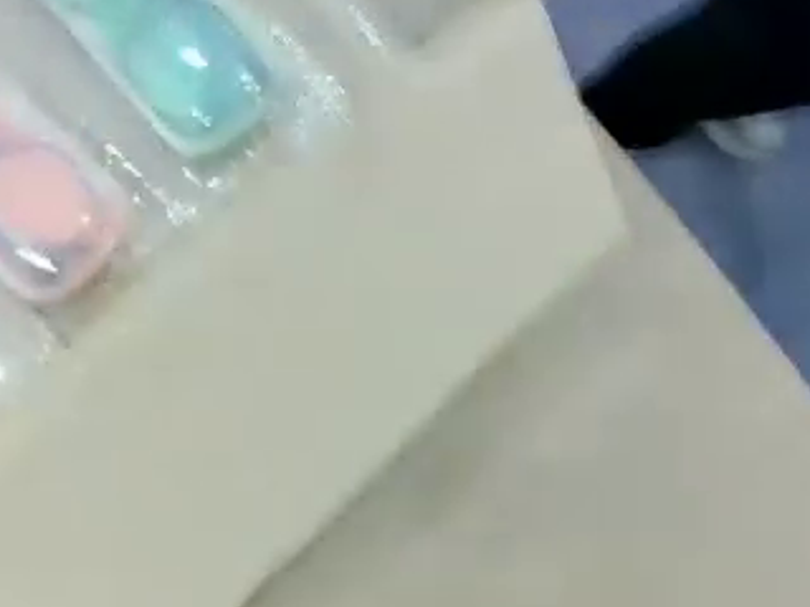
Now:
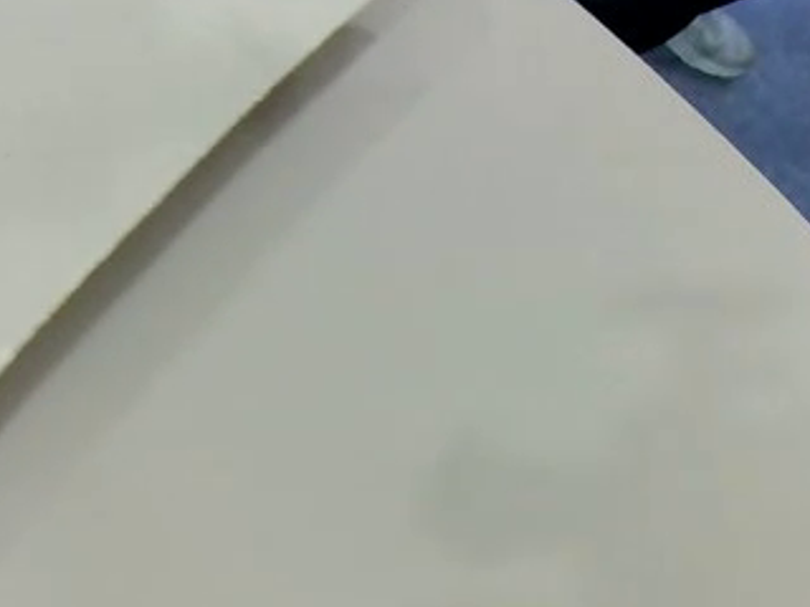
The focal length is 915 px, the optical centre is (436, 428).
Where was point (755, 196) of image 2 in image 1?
[777, 377]
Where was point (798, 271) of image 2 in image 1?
[805, 454]
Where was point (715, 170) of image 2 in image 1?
[743, 350]
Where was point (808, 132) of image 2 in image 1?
out of view
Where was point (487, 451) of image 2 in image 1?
out of view
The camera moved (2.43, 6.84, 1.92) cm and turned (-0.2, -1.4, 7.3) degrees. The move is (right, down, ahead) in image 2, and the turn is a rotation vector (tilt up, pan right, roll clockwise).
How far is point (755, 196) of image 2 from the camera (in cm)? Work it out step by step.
Same point in image 1: (777, 377)
Lens distortion: too large to triangulate
Estimated depth: about 45.1 cm
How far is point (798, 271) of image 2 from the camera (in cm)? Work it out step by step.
Same point in image 1: (805, 454)
Lens distortion: too large to triangulate
Estimated depth: about 45.5 cm
